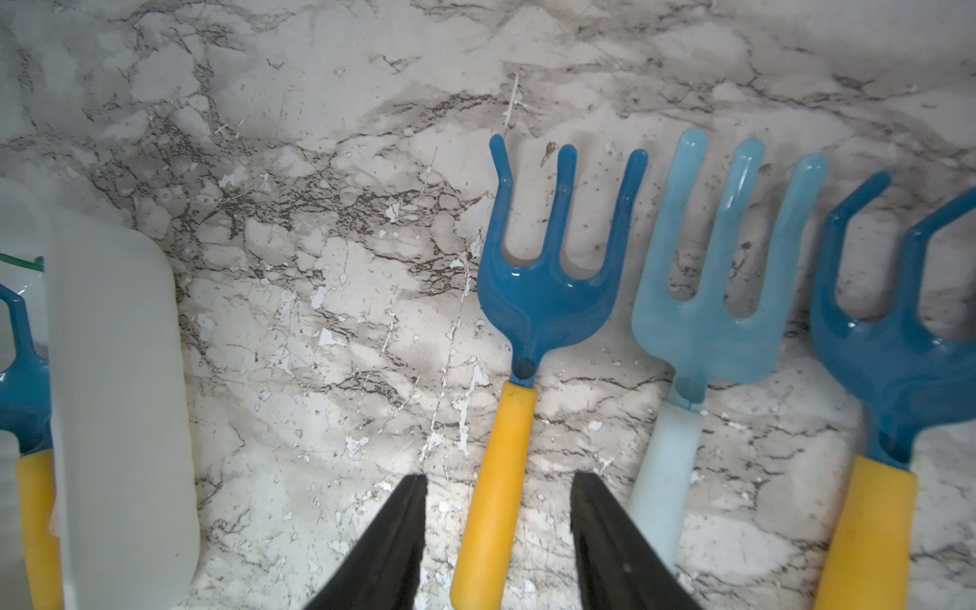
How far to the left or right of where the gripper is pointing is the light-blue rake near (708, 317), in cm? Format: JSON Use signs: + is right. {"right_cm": 10}
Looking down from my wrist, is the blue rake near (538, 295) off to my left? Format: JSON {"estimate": false}
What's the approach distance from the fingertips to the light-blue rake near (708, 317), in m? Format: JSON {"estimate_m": 0.08}
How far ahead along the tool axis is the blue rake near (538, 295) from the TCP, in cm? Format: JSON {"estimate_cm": 9}
